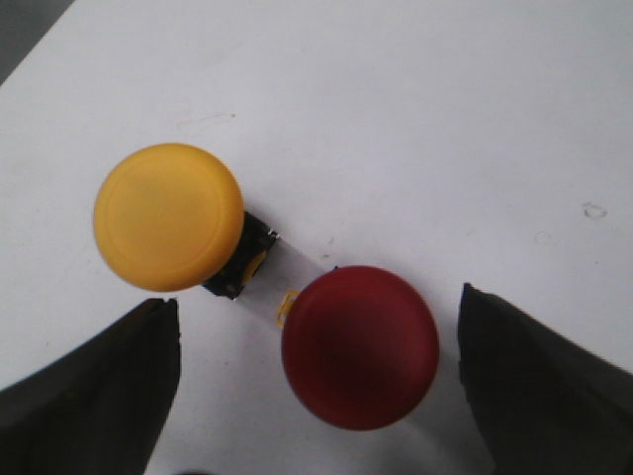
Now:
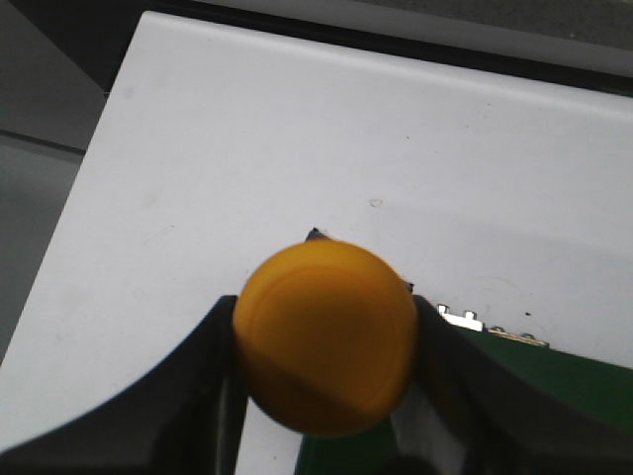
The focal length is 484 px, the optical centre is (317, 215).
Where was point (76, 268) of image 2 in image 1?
[51, 122]
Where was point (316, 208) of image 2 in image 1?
[486, 181]
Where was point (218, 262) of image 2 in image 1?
[288, 206]
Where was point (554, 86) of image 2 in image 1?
out of view
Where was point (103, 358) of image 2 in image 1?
[44, 288]
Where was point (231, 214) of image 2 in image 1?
[339, 135]
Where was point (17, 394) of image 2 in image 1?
out of view
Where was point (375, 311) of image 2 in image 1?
moved
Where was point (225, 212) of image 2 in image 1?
[328, 127]
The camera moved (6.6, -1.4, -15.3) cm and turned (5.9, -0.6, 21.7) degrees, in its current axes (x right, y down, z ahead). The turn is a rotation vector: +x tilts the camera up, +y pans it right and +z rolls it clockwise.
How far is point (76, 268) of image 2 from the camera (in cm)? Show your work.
In image 1: (51, 122)
Lens distortion: small
Corrected for the turn = (51, 122) rotated by (-5.9, 0.6, -21.7) degrees = (52, 274)
Shift in x = 52 − 76 = -24 px
Pixels from centre = 52 − 317 = -265 px
Depth = (focal length × move right − pixels from centre × move ahead) ÷ shift = (484 × 6.6 − (-265) × (-15.3)) ÷ (-24) = (3194.4 − 4054.5) ÷ (-24) = -860.1 ÷ (-24) = 35.8 cm
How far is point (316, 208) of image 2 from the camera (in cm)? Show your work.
In image 1: (486, 181)
Lens distortion: small
Corrected for the turn = (486, 181) rotated by (-5.9, 0.6, -21.7) degrees = (475, 169)
Shift in x = 475 − 316 = 159 px
Pixels from centre = 475 − 317 = 158 px
Depth = (focal length × move right − pixels from centre × move ahead) ÷ shift = (484 × 6.6 − 158 × (-15.3)) ÷ 159 = (3194.4 − (-2417.4)) ÷ 159 = 5611.8 ÷ 159 = 35.3 cm
